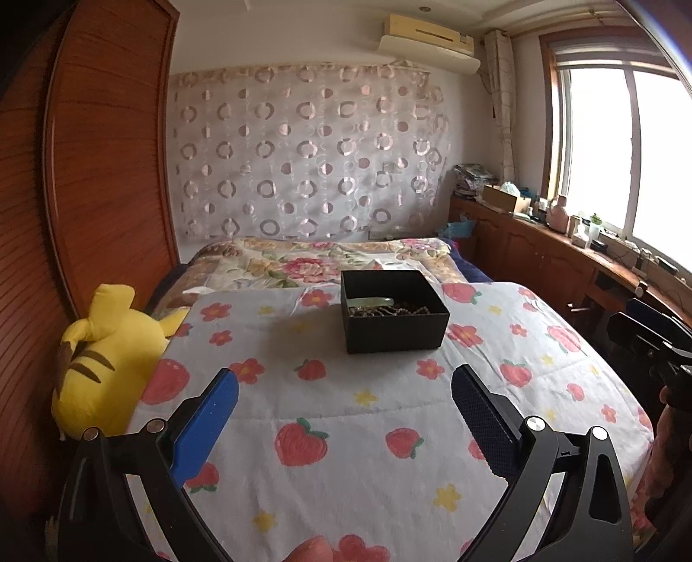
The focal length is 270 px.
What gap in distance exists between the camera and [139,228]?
805 mm

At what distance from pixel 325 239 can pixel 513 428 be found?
220.7 centimetres

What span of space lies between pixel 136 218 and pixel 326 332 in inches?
37.65

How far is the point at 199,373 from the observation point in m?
0.280

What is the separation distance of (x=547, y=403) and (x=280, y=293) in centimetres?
44.3

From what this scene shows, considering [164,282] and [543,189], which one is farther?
[543,189]

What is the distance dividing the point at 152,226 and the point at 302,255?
0.760 metres

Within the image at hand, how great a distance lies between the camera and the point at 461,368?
10.2cm

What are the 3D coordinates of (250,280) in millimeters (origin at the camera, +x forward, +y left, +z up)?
(1056, 396, 57)

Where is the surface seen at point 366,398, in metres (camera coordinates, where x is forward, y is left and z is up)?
(0.266, -0.023, -0.110)

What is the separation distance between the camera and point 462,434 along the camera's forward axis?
22.0 centimetres

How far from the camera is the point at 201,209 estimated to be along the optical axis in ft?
6.158

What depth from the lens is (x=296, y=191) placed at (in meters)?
1.966

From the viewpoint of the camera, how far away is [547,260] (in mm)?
1215

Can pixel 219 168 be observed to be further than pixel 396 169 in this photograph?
No

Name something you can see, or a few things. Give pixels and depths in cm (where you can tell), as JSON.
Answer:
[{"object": "wooden wardrobe", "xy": [87, 173]}, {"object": "yellow plush toy", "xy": [102, 355]}, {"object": "strawberry-print cloth", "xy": [346, 415], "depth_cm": 24.7}, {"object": "pale green bangle", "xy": [371, 301]}, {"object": "wooden counter", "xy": [562, 255], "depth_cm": 109.4}, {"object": "floral quilt", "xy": [320, 264], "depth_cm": 125.2}]

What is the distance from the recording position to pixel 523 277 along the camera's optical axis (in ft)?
4.683
